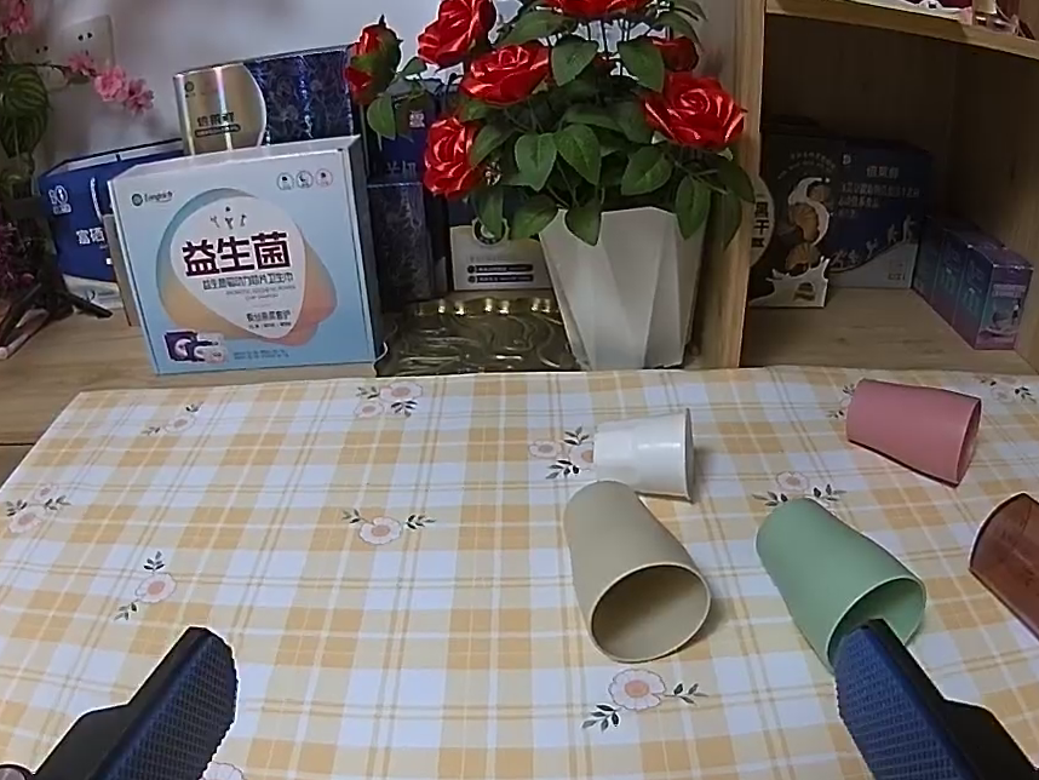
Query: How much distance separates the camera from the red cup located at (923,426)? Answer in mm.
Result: 527 millimeters
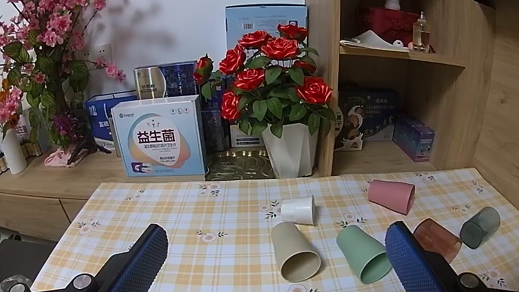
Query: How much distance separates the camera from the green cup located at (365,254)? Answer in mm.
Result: 399 millimeters
